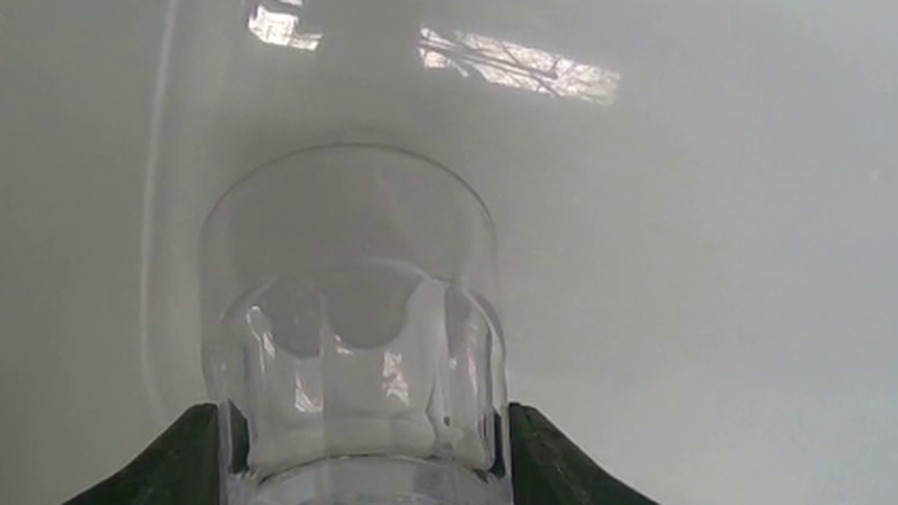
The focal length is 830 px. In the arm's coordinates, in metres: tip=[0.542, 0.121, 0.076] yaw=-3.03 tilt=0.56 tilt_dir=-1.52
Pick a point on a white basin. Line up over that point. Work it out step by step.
White basin: at (725, 51)
Spot straight below the gripper: (369, 422)
Error right in the image ≈ 0.080 m
Error up in the image ≈ 0.064 m
Image right, in the arm's axes = (cos(yaw), sin(yaw)) = (cos(-3.03), sin(-3.03)) = (-0.994, -0.111)
Image up, in the arm's axes = (-sin(yaw), cos(yaw)) = (0.111, -0.994)
Move = error right × image right + error up × image up = 0.080 × (-0.994, -0.111) + 0.064 × (0.111, -0.994) = (-0.072, -0.072) m
New position = tip + move = (0.542, 0.121) + (-0.072, -0.072) = (0.470, 0.049) m
Length of the move = √((-0.072)² + (-0.072)²) = 0.102 m
Already lined up (within 0.02 m)? 0.102 ≥ 0.02, so no
